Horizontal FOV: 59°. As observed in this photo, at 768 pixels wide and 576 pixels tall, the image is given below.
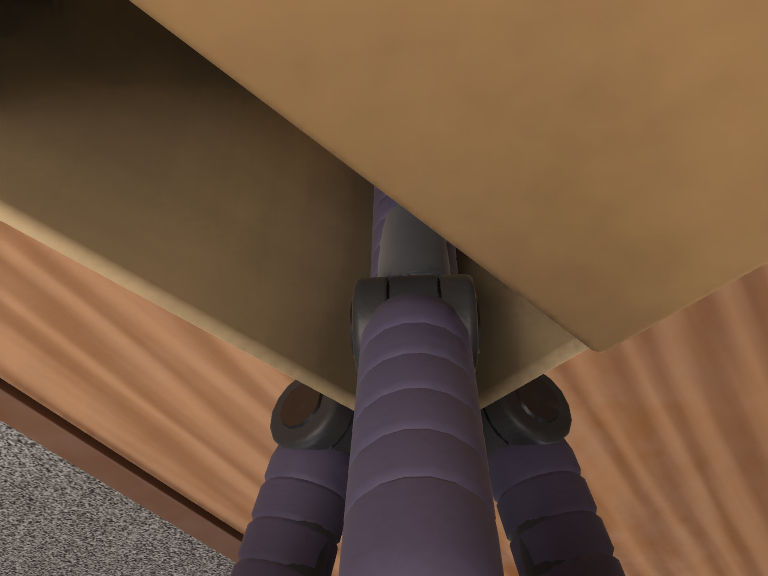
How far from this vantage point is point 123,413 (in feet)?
2.088

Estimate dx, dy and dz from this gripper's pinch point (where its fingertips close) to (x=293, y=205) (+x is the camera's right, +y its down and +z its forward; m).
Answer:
(-0.020, -0.002, -0.024)

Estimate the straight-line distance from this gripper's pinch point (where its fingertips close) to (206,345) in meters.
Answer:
0.470

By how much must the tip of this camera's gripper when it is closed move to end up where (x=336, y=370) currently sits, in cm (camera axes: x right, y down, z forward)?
(-1.2, 2.2, -3.8)

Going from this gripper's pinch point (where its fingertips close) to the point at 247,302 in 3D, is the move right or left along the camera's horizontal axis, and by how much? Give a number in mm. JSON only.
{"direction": "left", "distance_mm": 23}

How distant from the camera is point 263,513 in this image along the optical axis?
9.9 cm

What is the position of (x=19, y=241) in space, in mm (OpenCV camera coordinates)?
(-266, -34, 499)

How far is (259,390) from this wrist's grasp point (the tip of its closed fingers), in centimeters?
50.3

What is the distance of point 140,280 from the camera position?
79mm

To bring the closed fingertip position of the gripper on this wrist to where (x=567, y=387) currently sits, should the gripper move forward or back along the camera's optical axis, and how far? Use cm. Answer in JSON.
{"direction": "forward", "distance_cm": 47.0}

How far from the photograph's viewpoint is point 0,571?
9.014 ft

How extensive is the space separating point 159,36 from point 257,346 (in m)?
0.055

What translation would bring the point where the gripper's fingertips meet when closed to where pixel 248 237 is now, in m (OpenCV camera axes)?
(-0.025, 0.004, -0.036)

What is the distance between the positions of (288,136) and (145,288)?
0.160 feet

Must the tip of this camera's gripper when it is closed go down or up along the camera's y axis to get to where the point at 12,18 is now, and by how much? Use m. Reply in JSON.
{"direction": "up", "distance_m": 0.023}

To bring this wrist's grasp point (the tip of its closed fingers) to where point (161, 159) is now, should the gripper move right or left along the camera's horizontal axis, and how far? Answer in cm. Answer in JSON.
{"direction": "left", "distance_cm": 3.6}

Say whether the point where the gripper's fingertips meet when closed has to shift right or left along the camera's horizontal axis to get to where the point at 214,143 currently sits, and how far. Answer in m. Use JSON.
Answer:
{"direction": "left", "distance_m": 0.031}

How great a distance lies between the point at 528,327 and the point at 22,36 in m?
0.075

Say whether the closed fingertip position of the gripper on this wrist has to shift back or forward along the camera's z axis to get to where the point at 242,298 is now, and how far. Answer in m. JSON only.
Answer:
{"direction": "back", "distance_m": 0.044}

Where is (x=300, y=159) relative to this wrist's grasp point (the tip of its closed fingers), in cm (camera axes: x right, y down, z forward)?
(-2.0, -1.1, -1.5)
